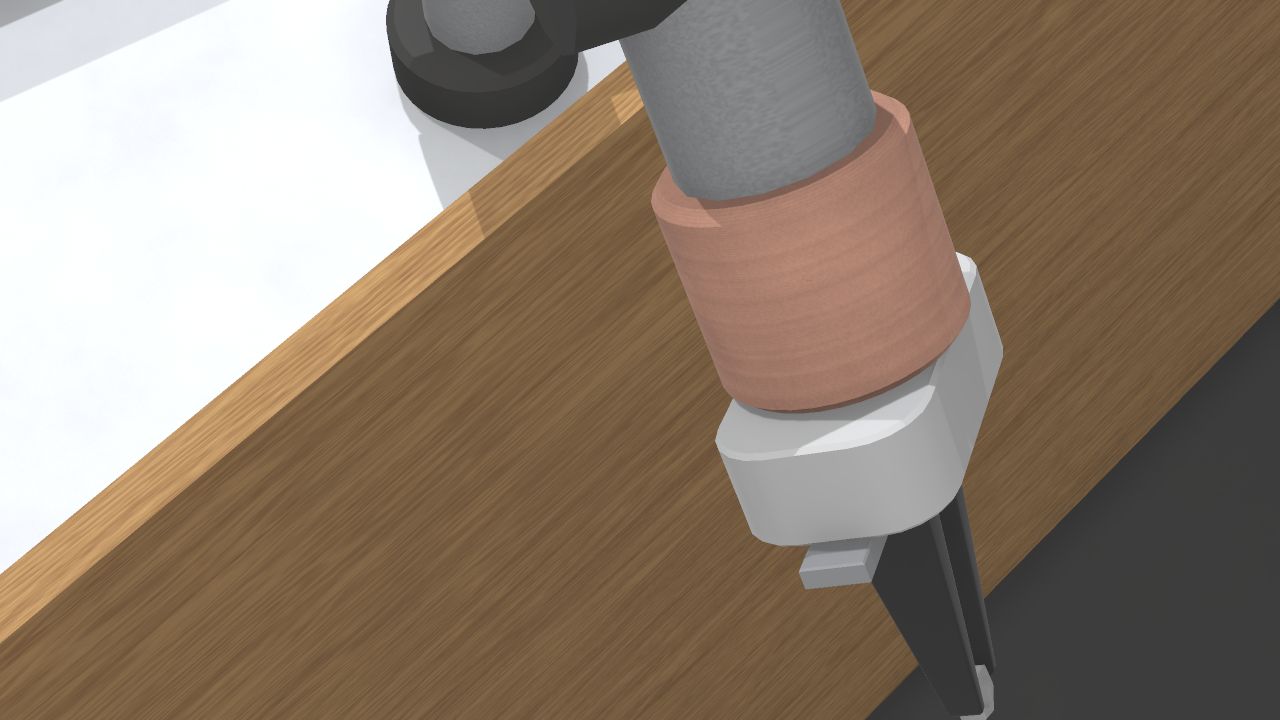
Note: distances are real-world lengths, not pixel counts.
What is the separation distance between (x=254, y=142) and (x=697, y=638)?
0.478 m

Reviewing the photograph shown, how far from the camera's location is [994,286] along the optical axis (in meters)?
1.356

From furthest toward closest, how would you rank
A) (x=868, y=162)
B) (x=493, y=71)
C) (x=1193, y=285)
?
(x=1193, y=285) → (x=493, y=71) → (x=868, y=162)

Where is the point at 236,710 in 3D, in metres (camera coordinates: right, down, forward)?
(-0.164, 0.143, 0.924)

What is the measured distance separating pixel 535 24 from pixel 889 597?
1.614 ft

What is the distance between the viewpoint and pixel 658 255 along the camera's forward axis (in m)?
0.953

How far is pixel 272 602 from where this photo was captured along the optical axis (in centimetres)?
88.5

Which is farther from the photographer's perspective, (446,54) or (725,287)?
(446,54)

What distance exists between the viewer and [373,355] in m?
0.818

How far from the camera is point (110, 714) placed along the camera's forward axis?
842 mm

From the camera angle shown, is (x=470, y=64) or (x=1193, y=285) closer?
(x=470, y=64)

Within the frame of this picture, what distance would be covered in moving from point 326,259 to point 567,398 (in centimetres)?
12.1

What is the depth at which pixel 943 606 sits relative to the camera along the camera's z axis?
0.568 m

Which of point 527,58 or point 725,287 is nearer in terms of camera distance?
point 725,287

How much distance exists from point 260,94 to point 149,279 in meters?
0.106

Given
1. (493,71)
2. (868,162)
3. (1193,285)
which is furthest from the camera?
(1193,285)

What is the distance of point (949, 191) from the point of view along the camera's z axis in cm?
118.3

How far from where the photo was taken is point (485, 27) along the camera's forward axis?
98.0cm

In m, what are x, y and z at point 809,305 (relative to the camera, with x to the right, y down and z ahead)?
(0.038, -0.012, 0.512)

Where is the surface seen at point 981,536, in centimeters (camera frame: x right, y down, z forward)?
(26.6, 13.7, 176.6)

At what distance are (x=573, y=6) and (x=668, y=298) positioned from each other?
1.702 feet

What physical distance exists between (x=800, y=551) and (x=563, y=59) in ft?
1.614

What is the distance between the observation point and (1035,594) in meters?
1.928
